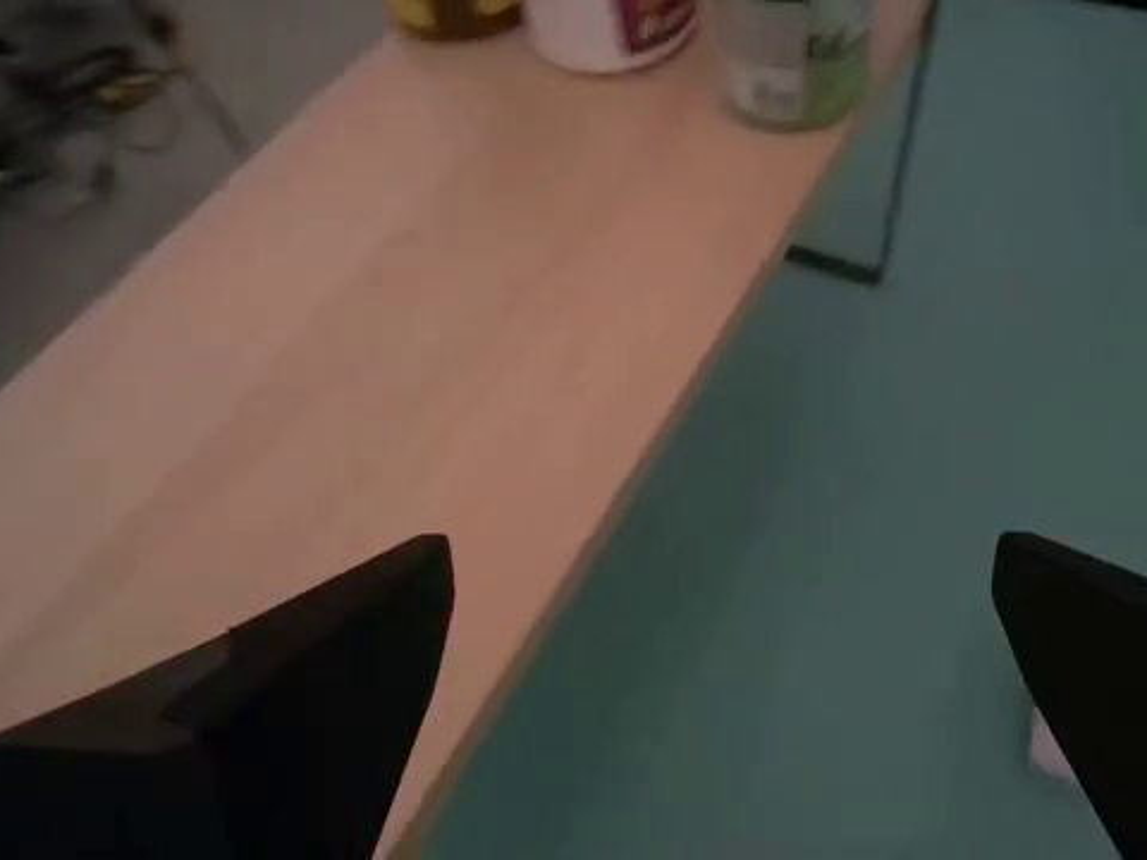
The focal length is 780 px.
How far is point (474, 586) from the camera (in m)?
0.184
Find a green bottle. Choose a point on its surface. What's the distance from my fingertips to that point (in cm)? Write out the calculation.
Where the fingertips would meet: at (728, 572), depth ≈ 11.0 cm
Green bottle: at (796, 39), depth ≈ 22.2 cm
Forward = object depth - fingertip depth = 22.2 - 11.0 = 11.2 cm
Right of the fingertips ≈ 3.0 cm
Down from the fingertips ≈ -13.3 cm
Distance = sqrt(forward^2 + right^2 + down^2) = sqrt(11.2^2 + 3.0^2 + (-13.3)^2) = 17.6 cm
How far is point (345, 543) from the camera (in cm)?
19.4
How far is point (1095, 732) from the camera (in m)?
0.086
